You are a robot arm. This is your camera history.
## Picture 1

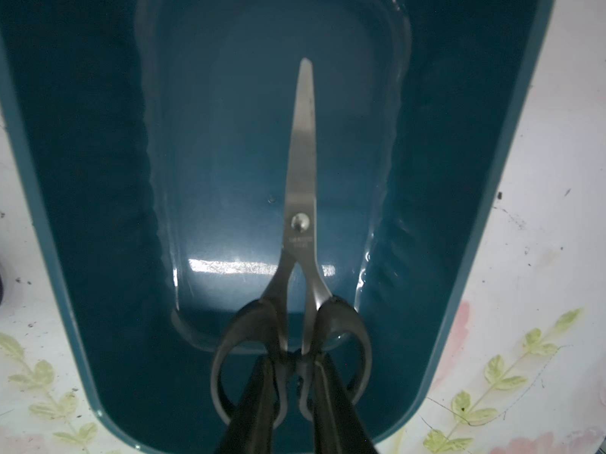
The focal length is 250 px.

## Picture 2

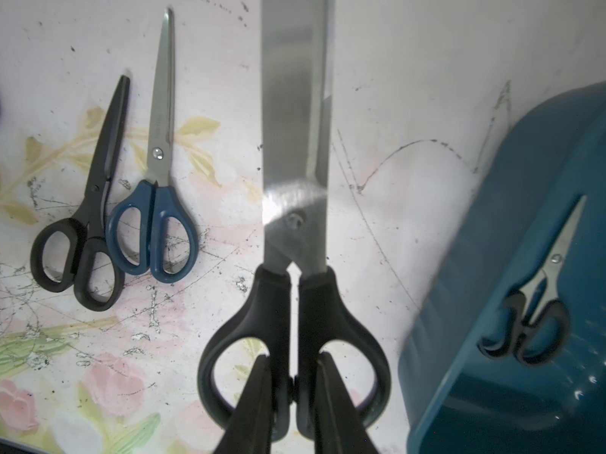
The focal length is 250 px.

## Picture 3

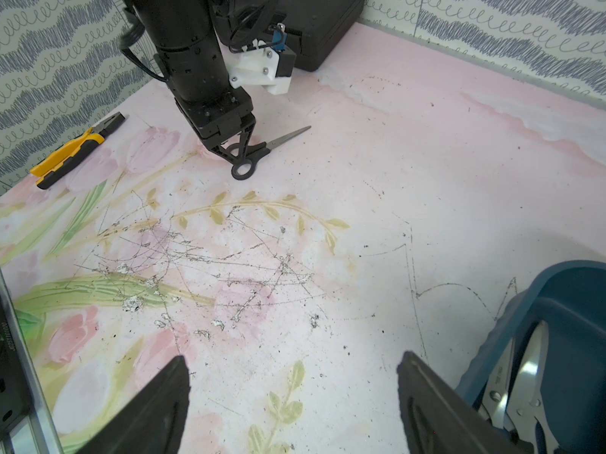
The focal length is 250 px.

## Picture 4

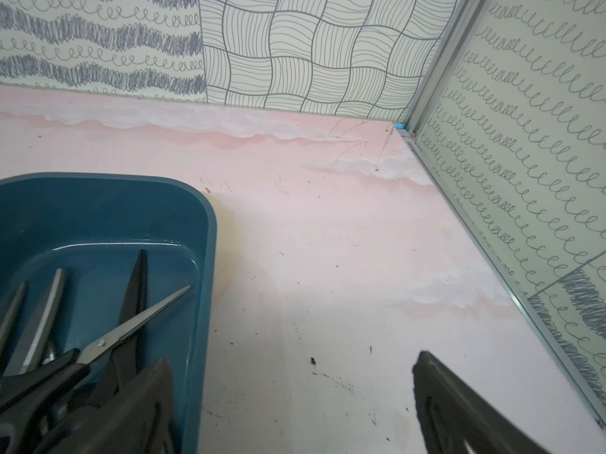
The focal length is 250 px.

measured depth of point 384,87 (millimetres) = 480
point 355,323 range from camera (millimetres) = 222
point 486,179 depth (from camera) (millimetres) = 384
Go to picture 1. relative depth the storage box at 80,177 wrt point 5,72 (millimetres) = 29
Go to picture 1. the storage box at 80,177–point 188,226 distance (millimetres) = 63
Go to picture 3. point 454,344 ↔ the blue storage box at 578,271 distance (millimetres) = 114
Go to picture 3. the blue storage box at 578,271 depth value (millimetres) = 223
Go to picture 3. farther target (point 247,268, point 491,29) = point 491,29
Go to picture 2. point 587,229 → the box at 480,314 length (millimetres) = 122
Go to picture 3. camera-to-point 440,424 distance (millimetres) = 70
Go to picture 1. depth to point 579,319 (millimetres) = 230
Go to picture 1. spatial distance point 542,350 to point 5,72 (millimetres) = 371
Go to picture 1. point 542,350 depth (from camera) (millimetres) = 238
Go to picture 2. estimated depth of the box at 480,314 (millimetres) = 122
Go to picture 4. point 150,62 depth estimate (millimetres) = 380
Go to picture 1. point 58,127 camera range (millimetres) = 87
